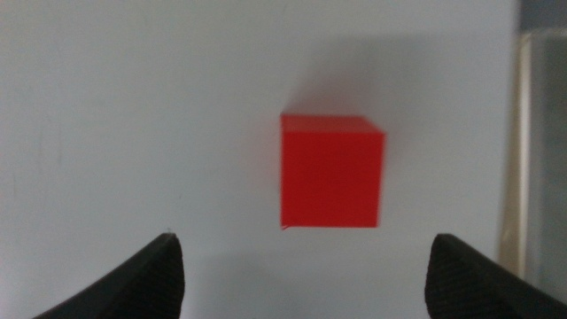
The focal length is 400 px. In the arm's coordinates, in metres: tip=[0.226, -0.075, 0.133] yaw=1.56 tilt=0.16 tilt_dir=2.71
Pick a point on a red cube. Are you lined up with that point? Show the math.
Red cube: pixel (330, 171)
Spot straight below the gripper: (286, 199)
Offset right in the image ~ 0.021 m
Offset up in the image ~ 0.013 m
Image right, in the arm's axes = (cos(yaw), sin(yaw)) = (cos(1.56), sin(1.56)) = (0.011, 1.000)
Image up, in the arm's axes = (-sin(yaw), cos(yaw)) = (-1.000, 0.011)
Move = offset right * image right + offset up * image up = 0.021 * (0.011, 1.000) + 0.013 * (-1.000, 0.011) = (-0.013, 0.021) m
Goal = tip + move = (0.226, -0.075) + (-0.013, 0.021) = (0.213, -0.054) m
Length of the move = sqrt((-0.013)**2 + 0.021**2) = 0.025 m
Lined up (within 0.02 m)? 0.025 >= 0.02, so no
